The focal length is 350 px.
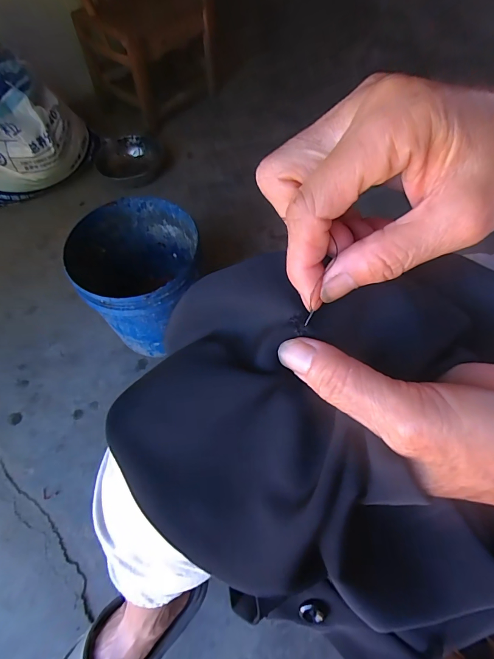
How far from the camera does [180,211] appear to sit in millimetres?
696

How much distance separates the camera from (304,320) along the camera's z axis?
0.16 meters

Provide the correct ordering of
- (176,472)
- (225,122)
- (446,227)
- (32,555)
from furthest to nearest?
(225,122) > (32,555) > (176,472) > (446,227)

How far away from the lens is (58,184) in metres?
1.03

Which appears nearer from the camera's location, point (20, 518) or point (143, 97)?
point (20, 518)

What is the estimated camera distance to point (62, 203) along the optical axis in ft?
3.42

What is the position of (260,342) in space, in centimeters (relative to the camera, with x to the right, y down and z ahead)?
(0.6, 0.6, 17.1)

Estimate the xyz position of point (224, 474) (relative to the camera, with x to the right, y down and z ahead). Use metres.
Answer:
(-0.011, 0.070, 0.167)

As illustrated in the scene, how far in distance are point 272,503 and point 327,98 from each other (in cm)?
194.9

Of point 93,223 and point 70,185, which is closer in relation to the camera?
point 93,223

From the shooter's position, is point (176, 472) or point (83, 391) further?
point (83, 391)

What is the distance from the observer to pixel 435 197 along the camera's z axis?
0.434 ft

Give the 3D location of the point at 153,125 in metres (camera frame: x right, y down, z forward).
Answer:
(-0.331, -0.724, 1.227)

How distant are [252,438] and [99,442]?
67.5 centimetres

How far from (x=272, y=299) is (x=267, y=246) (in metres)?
0.84

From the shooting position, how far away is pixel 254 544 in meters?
0.15

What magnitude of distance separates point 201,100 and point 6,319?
1022 millimetres

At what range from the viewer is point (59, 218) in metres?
1.03

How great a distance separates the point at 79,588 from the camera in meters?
0.60

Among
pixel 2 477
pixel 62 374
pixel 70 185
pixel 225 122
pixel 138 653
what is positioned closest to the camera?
pixel 138 653

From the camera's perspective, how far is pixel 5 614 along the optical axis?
0.57 m

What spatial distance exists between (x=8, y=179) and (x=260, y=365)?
109.9 cm

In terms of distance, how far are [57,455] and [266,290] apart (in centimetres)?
72.4
